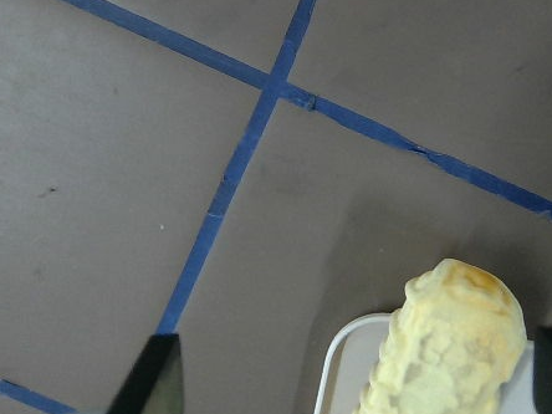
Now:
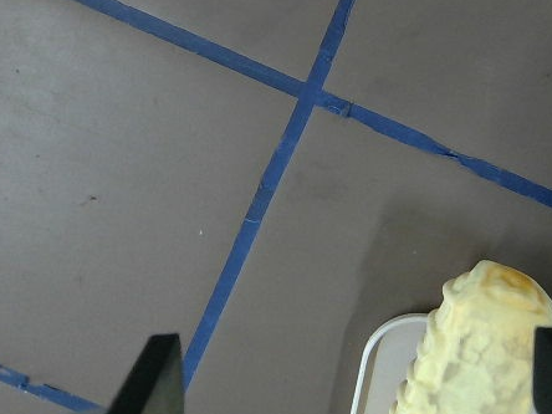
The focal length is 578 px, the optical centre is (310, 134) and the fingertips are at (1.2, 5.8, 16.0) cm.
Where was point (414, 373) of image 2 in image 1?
[376, 374]
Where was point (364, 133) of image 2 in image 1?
[330, 127]
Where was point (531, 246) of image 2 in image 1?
[501, 246]
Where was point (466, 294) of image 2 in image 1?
[428, 292]
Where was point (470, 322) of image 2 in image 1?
[431, 322]
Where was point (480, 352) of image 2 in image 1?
[441, 353]
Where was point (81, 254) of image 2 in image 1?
[40, 247]
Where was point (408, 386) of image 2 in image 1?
[370, 387]
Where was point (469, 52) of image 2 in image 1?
[437, 45]
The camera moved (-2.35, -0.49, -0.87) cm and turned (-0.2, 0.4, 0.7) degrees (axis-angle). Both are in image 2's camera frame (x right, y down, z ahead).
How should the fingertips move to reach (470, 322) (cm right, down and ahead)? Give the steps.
In image 1: (431, 322)
Lens distortion: small
With the camera's turn undone = (431, 322) rotated by (0.2, -0.4, -0.7) degrees = (429, 318)
Parallax in x = 429 - 470 = -41 px
Pixels from centre = 429 - 310 = 119 px
Depth = (focal length * move right - pixels from centre * move ahead) / parallax = (578 * (-2.35) - 119 * (-0.87)) / (-41) = (-1358.3 - (-103.53)) / (-41) = -1254.77 / (-41) = 30.6 cm
Right of the camera = (x - centre x) * depth / focal length = (470 - 310) * 30.6 / 578 = 8.5 cm
Down from the camera = (y - centre y) * depth / focal length = (322 - 134) * 30.6 / 578 = 10.0 cm
From the fingertips = (right, down, depth) - fingertips = (8.5, 10.0, 30.6) - (1.2, 5.8, 16.0) = (7.3, 4.2, 14.6) cm
Would closing now pinch that exact spot? no
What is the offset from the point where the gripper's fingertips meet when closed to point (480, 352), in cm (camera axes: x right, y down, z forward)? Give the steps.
In image 1: (441, 353)
Lens distortion: small
With the camera's turn undone = (441, 353) rotated by (0.2, -0.4, -0.7) degrees = (439, 349)
Parallax in x = 439 - 480 = -41 px
Pixels from centre = 439 - 310 = 129 px
Depth = (focal length * move right - pixels from centre * move ahead) / parallax = (578 * (-2.35) - 129 * (-0.87)) / (-41) = (-1358.3 - (-112.23)) / (-41) = -1246.07 / (-41) = 30.4 cm
Right of the camera = (x - centre x) * depth / focal length = (480 - 310) * 30.4 / 578 = 8.9 cm
Down from the camera = (y - centre y) * depth / focal length = (352 - 134) * 30.4 / 578 = 11.5 cm
From the fingertips = (right, down, depth) - fingertips = (8.9, 11.5, 30.4) - (1.2, 5.8, 16.0) = (7.7, 5.7, 14.4) cm
Would closing now pinch that exact spot? no
